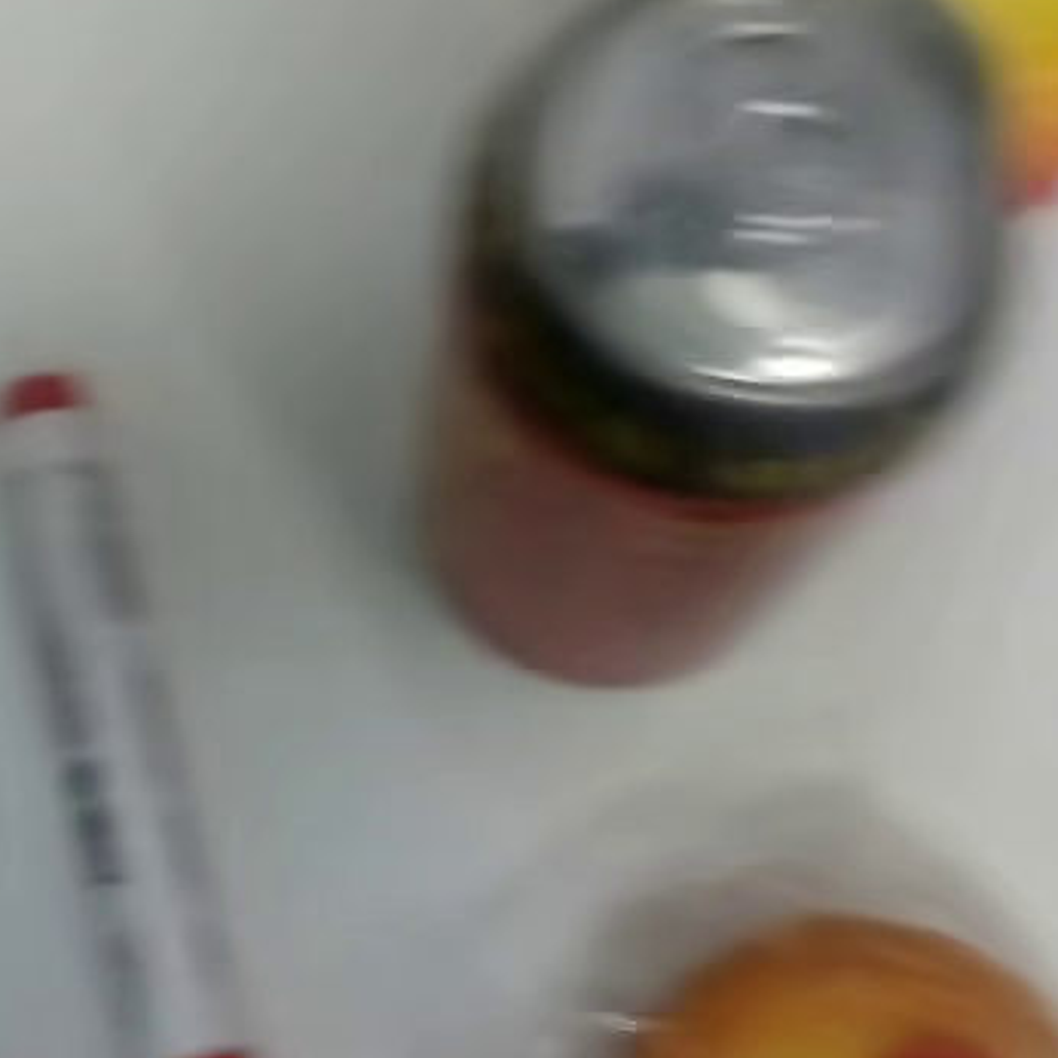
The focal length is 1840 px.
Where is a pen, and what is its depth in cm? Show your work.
Pixel: (126, 836)
Edge pixels: (79, 867), (204, 836)
Apparent size = √((204 - 79)² + (867 - 836)²) = 129 px
Actual size ≈ 1.8 cm
Depth = focal length × actual size / apparent size = 1840 × 1.8 / 129 = 25.7 cm
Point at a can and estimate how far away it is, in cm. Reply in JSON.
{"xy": [707, 282], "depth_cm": 18.5}
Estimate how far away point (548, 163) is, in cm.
18.8
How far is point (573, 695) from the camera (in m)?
0.285
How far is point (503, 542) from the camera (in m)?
0.237
